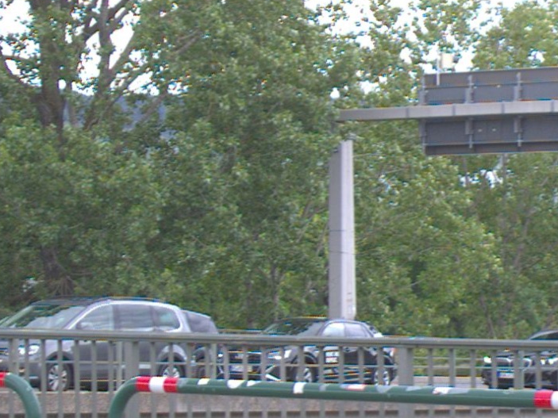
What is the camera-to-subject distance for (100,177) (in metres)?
60.7

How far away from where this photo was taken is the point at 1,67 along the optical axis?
6169 cm

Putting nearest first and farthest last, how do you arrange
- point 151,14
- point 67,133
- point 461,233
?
point 67,133 → point 151,14 → point 461,233

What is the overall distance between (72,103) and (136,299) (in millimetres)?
7485

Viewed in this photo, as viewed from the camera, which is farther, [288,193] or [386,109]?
[386,109]

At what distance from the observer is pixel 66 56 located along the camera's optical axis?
2498 inches

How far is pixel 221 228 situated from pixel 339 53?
16.9ft

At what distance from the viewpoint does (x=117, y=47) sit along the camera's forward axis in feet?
205

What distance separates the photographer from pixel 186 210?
63.0 meters

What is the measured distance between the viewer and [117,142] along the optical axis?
61.3 metres

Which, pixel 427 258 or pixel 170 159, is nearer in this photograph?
pixel 170 159

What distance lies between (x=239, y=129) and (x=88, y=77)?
3855mm

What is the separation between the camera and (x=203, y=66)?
2563 inches

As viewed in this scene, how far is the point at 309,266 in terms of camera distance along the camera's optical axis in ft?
243

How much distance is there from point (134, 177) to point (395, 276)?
15.7 m

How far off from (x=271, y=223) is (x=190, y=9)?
265 inches

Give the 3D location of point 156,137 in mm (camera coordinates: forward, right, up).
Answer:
(68306, -3071, 1773)

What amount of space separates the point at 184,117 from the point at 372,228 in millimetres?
9050

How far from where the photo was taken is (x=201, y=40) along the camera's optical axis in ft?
229

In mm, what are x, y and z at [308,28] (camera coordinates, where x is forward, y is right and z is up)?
(67853, 733, 4474)

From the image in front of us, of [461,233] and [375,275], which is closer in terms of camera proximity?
[375,275]

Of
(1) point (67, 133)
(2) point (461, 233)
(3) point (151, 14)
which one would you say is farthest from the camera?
(2) point (461, 233)

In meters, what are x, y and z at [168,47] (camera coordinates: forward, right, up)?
(61.77, -2.50, 3.64)
